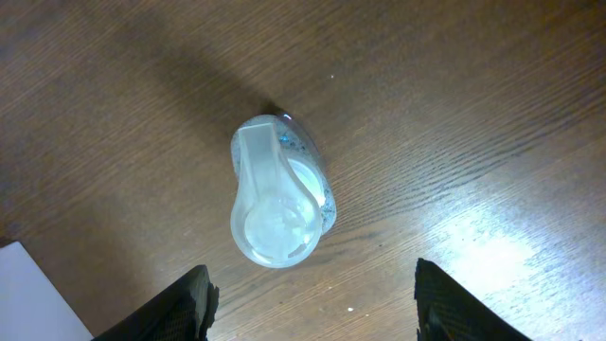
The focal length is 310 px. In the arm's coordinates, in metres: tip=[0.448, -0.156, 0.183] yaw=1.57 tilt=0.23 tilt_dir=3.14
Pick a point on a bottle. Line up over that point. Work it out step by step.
Bottle: pixel (285, 208)
Going straight down, the gripper lands at: (299, 247)
Offset right in the picture ≈ -0.006 m
Offset up in the picture ≈ 0.016 m
Picture right, in the arm's axes = (cos(yaw), sin(yaw)) = (cos(1.57), sin(1.57)) = (0.001, 1.000)
Picture up, in the arm's axes = (-sin(yaw), cos(yaw)) = (-1.000, 0.001)
Move = offset right × picture right + offset up × picture up = -0.006 × (0.001, 1.000) + 0.016 × (-1.000, 0.001) = (-0.016, -0.006) m
Target = tip + move = (0.448, -0.156) + (-0.016, -0.006) = (0.432, -0.162) m
Distance to move = √((-0.016)² + (-0.006)²) = 0.017 m
Lined up already (within 0.02 m)? 0.017 < 0.02, so yes
